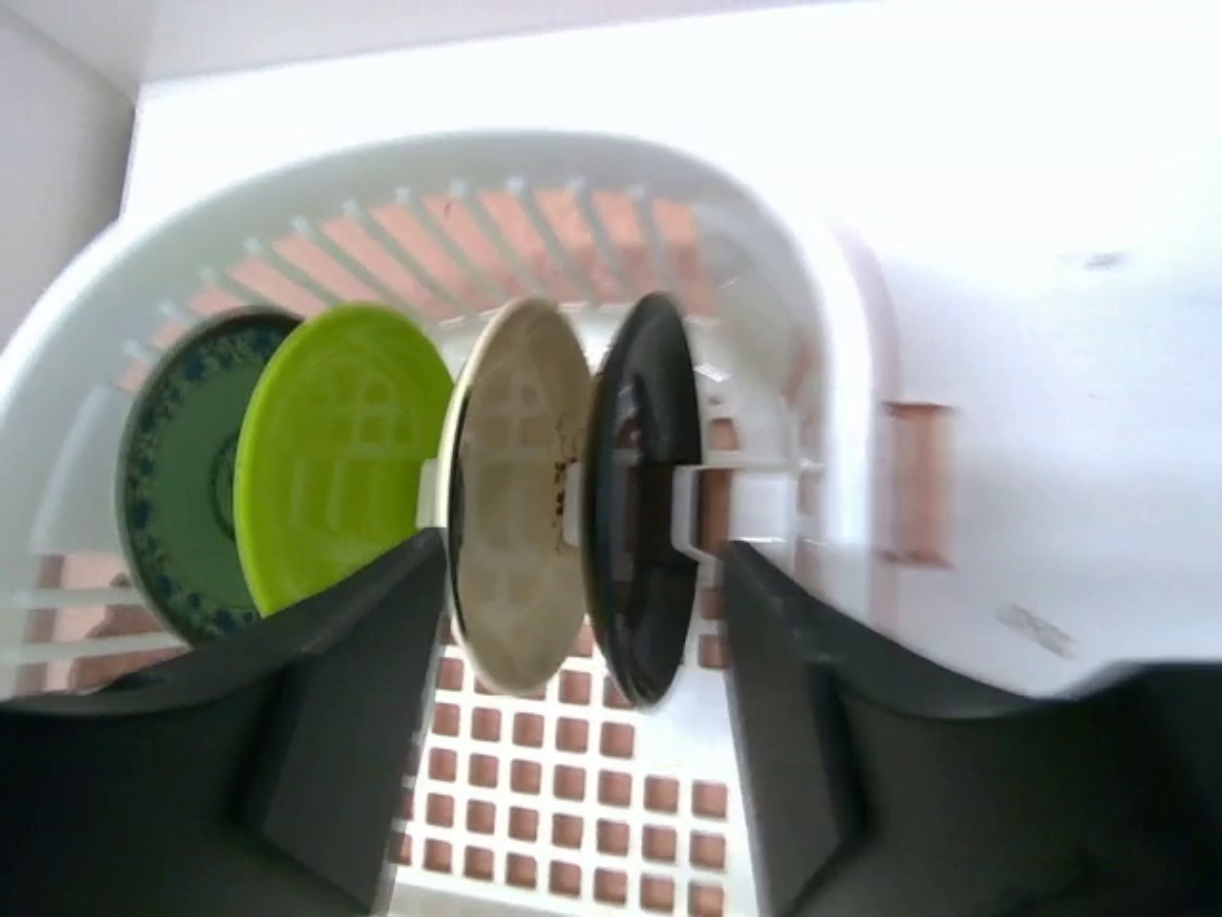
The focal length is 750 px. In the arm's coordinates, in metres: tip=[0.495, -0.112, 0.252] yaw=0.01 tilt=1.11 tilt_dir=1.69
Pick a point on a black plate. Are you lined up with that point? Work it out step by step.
Black plate: pixel (638, 581)
Going straight down, the gripper lands at: (694, 592)
Error right in the image ≈ -0.012 m
Error up in the image ≈ 0.001 m
Image right, in the arm's axes = (cos(yaw), sin(yaw)) = (cos(0.01), sin(0.01)) = (1.000, 0.010)
Image up, in the arm's axes = (-sin(yaw), cos(yaw)) = (-0.010, 1.000)
Move = error right × image right + error up × image up = -0.012 × (1.000, 0.010) + 0.001 × (-0.010, 1.000) = (-0.012, 0.001) m
Target = tip + move = (0.495, -0.112) + (-0.012, 0.001) = (0.483, -0.111) m
Distance to move = √((-0.012)² + 0.001²) = 0.012 m
Lined up (within 0.02 m)? 0.012 < 0.02, so yes
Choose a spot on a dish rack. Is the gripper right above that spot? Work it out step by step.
Dish rack: pixel (558, 801)
Going straight down, the gripper lands at: (694, 592)
Error right in the image ≈ -0.069 m
Error up in the image ≈ -0.095 m
Image right, in the arm's axes = (cos(yaw), sin(yaw)) = (cos(0.01), sin(0.01)) = (1.000, 0.010)
Image up, in the arm's axes = (-sin(yaw), cos(yaw)) = (-0.010, 1.000)
Move = error right × image right + error up × image up = -0.069 × (1.000, 0.010) + (-0.095) × (-0.010, 1.000) = (-0.068, -0.096) m
Target = tip + move = (0.495, -0.112) + (-0.068, -0.096) = (0.427, -0.208) m
Distance to move = √((-0.068)² + (-0.096)²) = 0.118 m
Lined up (within 0.02 m)? 0.118 ≥ 0.02, so no
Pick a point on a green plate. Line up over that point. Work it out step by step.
Green plate: pixel (184, 421)
Going straight down, the gripper lands at: (694, 592)
Error right in the image ≈ -0.189 m
Error up in the image ≈ 0.063 m
Image right, in the arm's axes = (cos(yaw), sin(yaw)) = (cos(0.01), sin(0.01)) = (1.000, 0.010)
Image up, in the arm's axes = (-sin(yaw), cos(yaw)) = (-0.010, 1.000)
Move = error right × image right + error up × image up = -0.189 × (1.000, 0.010) + 0.063 × (-0.010, 1.000) = (-0.190, 0.061) m
Target = tip + move = (0.495, -0.112) + (-0.190, 0.061) = (0.305, -0.051) m
Distance to move = √((-0.190)² + 0.061²) = 0.200 m
Lined up before the move (within 0.02 m)? 0.200 ≥ 0.02, so no
